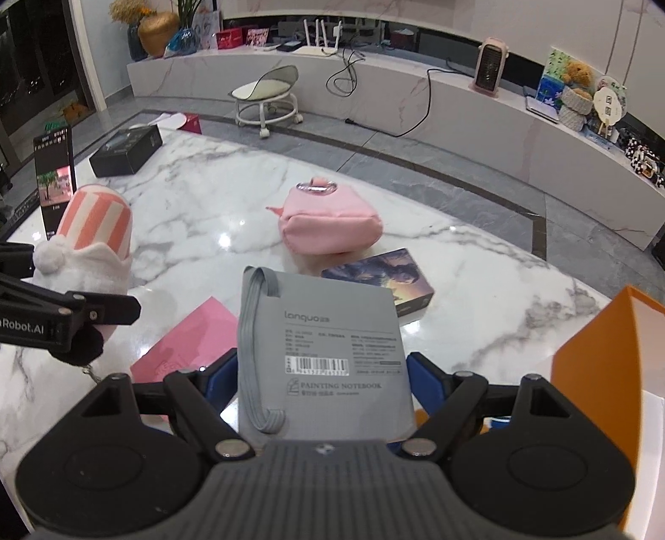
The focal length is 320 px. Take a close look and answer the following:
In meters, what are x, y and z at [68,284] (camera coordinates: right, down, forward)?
(-0.150, 0.007, 0.135)

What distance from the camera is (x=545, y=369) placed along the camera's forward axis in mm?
247

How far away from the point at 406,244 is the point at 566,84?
1.276 meters

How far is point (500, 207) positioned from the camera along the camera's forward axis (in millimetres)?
1034

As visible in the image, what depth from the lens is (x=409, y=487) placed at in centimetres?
4.4

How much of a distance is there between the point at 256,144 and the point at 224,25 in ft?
3.610

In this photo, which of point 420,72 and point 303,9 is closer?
point 420,72

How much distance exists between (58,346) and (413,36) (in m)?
1.687

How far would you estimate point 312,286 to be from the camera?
0.136m

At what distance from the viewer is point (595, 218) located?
3.403ft

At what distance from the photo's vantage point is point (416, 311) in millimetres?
289

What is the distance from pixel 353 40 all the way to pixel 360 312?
5.208ft

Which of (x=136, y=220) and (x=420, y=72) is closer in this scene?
(x=136, y=220)

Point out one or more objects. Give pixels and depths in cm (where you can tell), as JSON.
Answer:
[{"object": "stool", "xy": [269, 97], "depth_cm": 120.1}, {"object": "orange container", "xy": [621, 356]}, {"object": "pink pouch", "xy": [328, 224], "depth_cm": 26.8}, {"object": "dark picture box", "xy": [383, 279]}, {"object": "pink envelope", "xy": [192, 339], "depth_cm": 24.3}, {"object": "grey painting notebook", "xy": [328, 347], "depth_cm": 12.2}]

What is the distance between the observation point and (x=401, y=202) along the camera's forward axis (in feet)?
1.270

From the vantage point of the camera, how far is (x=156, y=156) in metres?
0.470

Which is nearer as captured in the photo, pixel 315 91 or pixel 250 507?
pixel 250 507

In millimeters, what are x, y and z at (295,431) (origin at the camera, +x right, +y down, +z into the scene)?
(-13, 55, 99)
